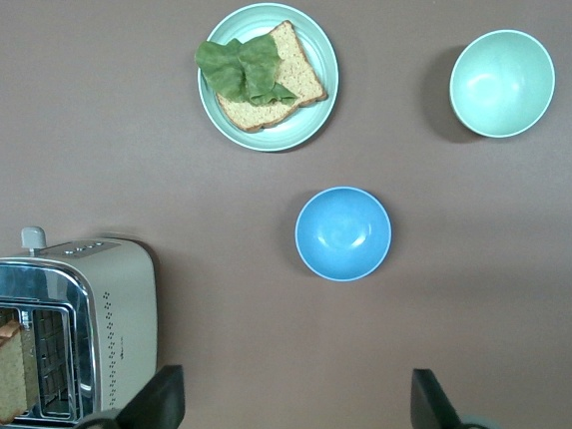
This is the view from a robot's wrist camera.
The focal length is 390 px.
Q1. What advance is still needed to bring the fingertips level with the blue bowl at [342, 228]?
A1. I'd say 17.0 inches.

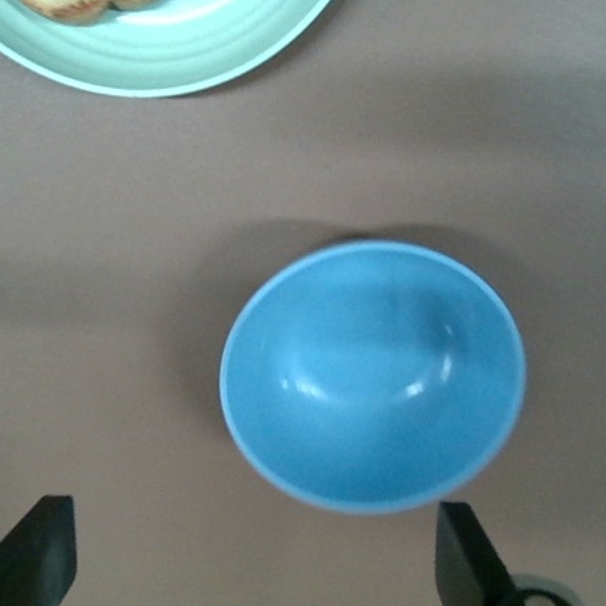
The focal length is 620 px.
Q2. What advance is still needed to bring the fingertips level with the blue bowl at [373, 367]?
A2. I'd say 6.4 inches.

